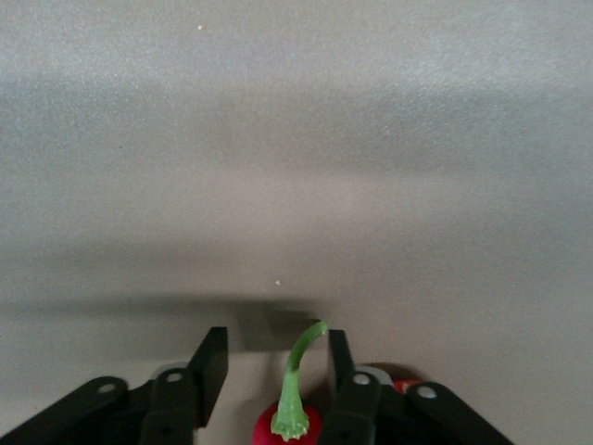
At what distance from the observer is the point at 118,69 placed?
0.416 ft

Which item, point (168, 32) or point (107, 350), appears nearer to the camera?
point (168, 32)

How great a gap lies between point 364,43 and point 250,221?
3.17 inches

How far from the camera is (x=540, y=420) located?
20.1 cm

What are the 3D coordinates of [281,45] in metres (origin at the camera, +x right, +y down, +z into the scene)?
(-0.007, -0.065, 0.129)

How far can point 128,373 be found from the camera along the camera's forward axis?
0.169m

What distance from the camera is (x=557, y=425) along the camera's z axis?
0.203 m

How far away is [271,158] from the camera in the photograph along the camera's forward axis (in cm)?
14.2

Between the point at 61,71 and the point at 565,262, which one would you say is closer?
the point at 61,71

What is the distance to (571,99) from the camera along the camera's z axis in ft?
0.470

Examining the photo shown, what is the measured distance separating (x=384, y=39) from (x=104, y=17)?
9.8 centimetres

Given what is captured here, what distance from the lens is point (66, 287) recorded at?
15.3cm

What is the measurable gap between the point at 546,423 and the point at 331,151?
0.199m

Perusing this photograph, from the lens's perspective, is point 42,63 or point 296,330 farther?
point 296,330

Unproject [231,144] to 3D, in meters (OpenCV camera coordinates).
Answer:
(-0.026, -0.032, 0.138)

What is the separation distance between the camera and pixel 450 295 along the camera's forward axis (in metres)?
0.169

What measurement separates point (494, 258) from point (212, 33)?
0.495 ft
